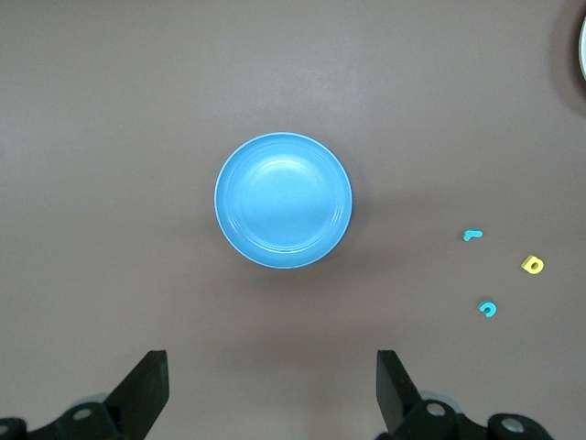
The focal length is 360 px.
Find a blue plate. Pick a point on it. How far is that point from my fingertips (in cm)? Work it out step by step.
Where the fingertips would meet: pixel (273, 358), depth: about 16.4 cm
Blue plate: pixel (284, 192), depth: about 52.1 cm
Forward = object depth - fingertip depth = 52.1 - 16.4 = 35.7 cm
Right of the fingertips: about -0.7 cm
Down from the fingertips: about -10.8 cm
Straight-line distance = sqrt(forward^2 + right^2 + down^2) = sqrt(35.7^2 + (-0.7)^2 + (-10.8)^2) = 37.3 cm
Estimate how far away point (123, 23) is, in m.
0.483
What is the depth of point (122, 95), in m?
0.506
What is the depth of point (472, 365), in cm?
57.7
